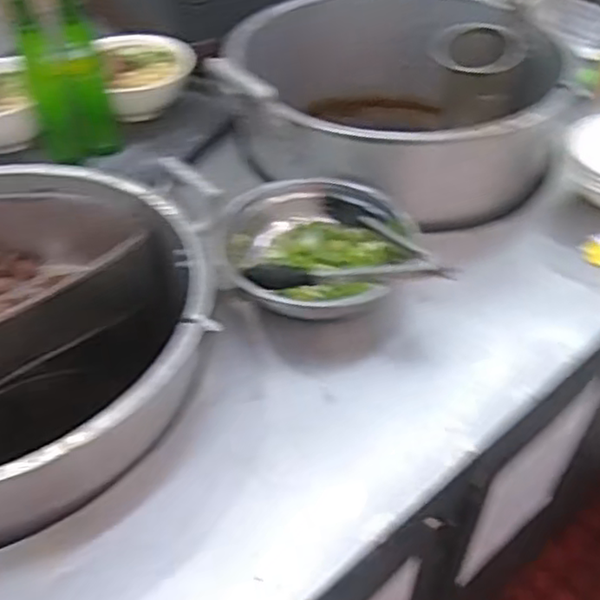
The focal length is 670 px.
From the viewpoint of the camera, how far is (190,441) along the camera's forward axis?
63.8 centimetres

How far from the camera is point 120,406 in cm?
56.9

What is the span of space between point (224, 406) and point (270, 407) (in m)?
0.05

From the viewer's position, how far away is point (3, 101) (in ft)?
3.19

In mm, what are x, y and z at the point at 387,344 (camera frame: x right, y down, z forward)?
(98, 51, 752)

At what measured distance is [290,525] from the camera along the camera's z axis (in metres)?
0.58

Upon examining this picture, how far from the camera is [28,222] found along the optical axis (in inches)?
37.48

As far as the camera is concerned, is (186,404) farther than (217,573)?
Yes

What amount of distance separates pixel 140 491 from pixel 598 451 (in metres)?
1.24

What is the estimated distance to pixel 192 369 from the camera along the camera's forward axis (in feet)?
2.33

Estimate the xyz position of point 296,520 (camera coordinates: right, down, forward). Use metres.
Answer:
(-0.003, 0.195, 0.585)

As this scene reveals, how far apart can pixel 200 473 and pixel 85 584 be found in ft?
0.43

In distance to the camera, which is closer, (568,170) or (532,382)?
(532,382)

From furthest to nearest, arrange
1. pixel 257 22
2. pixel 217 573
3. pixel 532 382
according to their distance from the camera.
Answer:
pixel 257 22 > pixel 532 382 > pixel 217 573

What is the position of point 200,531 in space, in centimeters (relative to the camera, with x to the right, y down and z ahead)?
(-8.6, 20.2, 57.9)

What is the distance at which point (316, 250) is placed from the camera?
31.66 inches

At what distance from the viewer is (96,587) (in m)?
0.55

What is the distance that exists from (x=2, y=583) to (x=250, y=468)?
0.22 meters

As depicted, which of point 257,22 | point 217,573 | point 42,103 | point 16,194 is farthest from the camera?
point 257,22

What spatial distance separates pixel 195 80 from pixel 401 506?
0.76m

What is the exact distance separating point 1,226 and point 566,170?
2.557 feet

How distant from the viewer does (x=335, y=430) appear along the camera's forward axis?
25.65 inches

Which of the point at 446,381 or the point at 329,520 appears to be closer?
the point at 329,520
